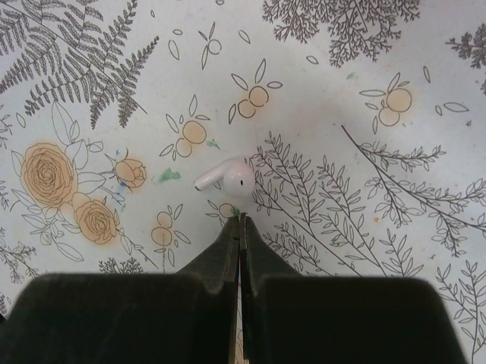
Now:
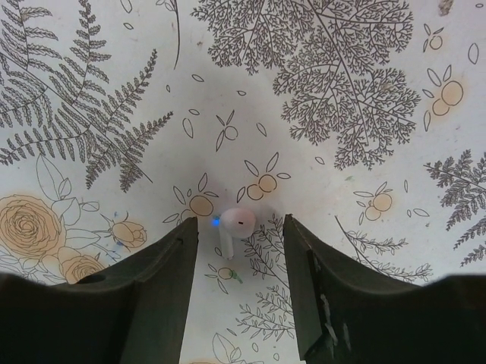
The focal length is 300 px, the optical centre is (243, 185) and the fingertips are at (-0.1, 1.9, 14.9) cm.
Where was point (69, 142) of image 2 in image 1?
[75, 84]
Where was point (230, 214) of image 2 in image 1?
[224, 138]
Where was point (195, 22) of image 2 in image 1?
out of view
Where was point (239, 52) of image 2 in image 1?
out of view
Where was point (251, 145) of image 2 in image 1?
[236, 57]
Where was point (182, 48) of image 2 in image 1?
out of view
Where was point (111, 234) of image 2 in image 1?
[114, 175]
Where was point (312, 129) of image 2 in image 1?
[298, 25]
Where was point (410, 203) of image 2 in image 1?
[437, 96]
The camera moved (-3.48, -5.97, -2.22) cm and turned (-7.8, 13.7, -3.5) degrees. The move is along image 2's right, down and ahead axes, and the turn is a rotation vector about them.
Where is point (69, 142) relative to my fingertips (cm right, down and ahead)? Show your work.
Match in image 1: (75, 84)
Lens distortion: small
Without the rotation = (75, 84) rotated by (7.8, -13.7, 3.5) degrees = (-43, -6)
Parallax in y = -6 - 142 = -148 px
Pixels from centre = -6 - 185 = -191 px
Depth = (focal length × move down - pixels from centre × move ahead) / parallax = (300 × (-5.97) - (-191) × (-2.22)) / (-148) = (-1791 - 424.02) / (-148) = -2215.02 / (-148) = 15.0 cm
Right of the camera ≈ -8.9 cm
Down from the camera ≈ -2.2 cm
From the fingertips = (right, down, depth) - fingertips = (-8.9, -2.2, 15.0) - (-0.1, 1.9, 14.9) = (-8.8, -4.1, 0.1) cm
If I closed now, would that point be between the fingertips? no
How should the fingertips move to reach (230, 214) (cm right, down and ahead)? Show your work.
Match in image 1: (224, 138)
Lens distortion: small
Without the rotation = (224, 138) rotated by (7.8, -13.7, 3.5) degrees = (152, 88)
Parallax in y = 88 - 214 = -126 px
Pixels from centre = 88 - 185 = -97 px
Depth = (focal length × move down - pixels from centre × move ahead) / parallax = (300 × (-5.97) - (-97) × (-2.22)) / (-126) = (-1791 - 215.34) / (-126) = -2006.34 / (-126) = 15.9 cm
Right of the camera = (x - centre x) × depth / focal length = (230 - 243) × 15.9 / 300 = -0.7 cm
Down from the camera = (y - centre y) × depth / focal length = (214 - 185) × 15.9 / 300 = 1.5 cm
From the fingertips = (right, down, depth) - fingertips = (-0.7, 1.5, 15.9) - (-0.1, 1.9, 14.9) = (-0.6, -0.4, 1.0) cm
If I closed now, would that point be between the fingertips? maybe
